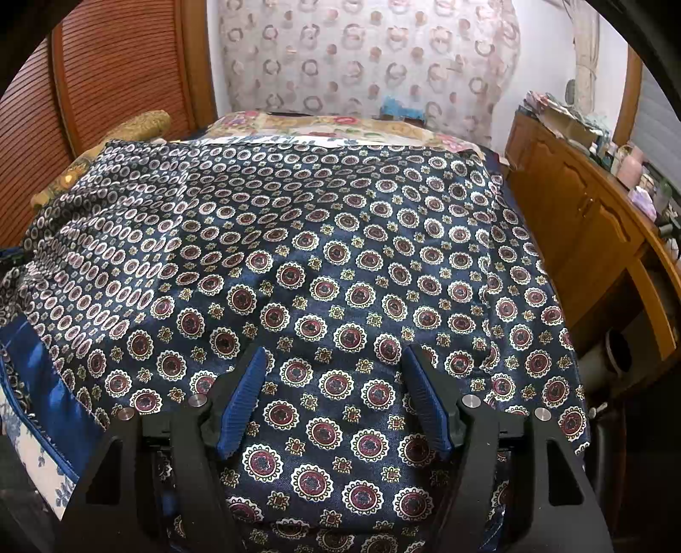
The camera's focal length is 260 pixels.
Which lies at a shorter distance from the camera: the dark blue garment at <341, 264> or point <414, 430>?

point <414, 430>

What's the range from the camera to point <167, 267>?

around 14.1 cm

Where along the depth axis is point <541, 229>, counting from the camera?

around 113.5 cm

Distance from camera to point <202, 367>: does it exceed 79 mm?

yes

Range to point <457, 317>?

around 13.0 cm

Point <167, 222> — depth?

around 18.8 cm

